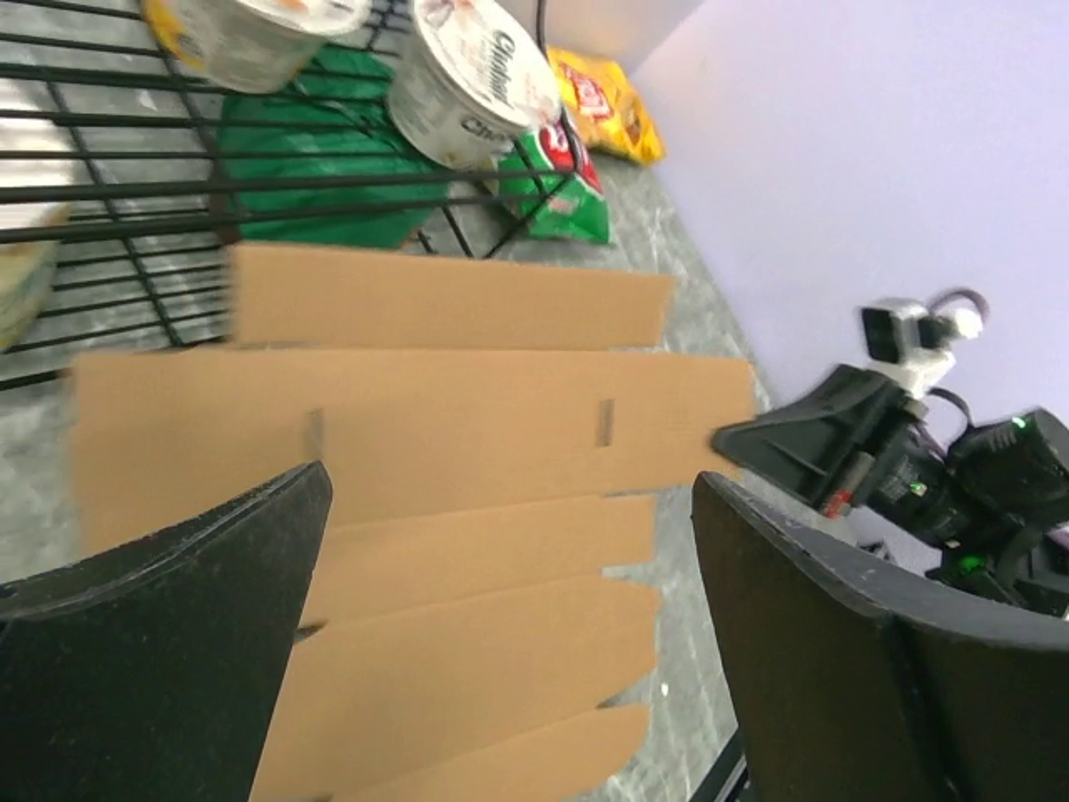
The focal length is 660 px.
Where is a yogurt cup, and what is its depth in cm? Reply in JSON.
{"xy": [473, 84], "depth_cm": 32.5}
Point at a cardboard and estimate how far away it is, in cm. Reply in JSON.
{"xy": [298, 293], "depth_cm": 30.5}
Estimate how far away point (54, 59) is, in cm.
39.5
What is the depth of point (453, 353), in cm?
35.1
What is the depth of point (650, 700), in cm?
50.5
